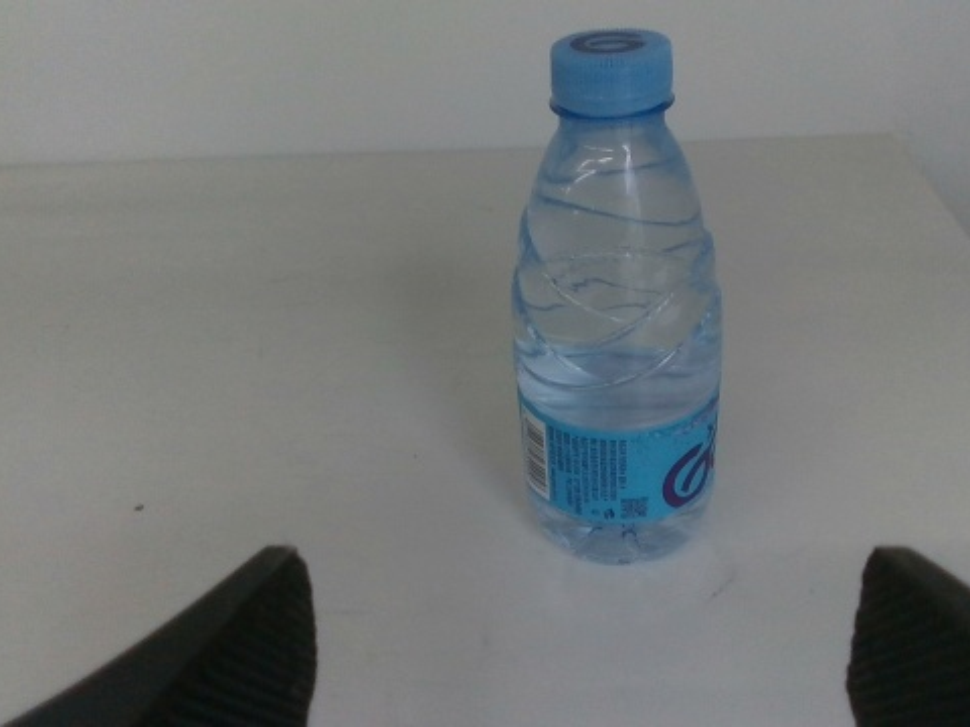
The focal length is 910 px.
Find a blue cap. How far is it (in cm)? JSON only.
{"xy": [611, 63], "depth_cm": 22.2}
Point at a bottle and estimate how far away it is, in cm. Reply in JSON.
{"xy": [615, 295], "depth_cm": 24.9}
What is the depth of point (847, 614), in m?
0.283
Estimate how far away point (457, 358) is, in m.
0.411
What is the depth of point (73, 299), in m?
0.468
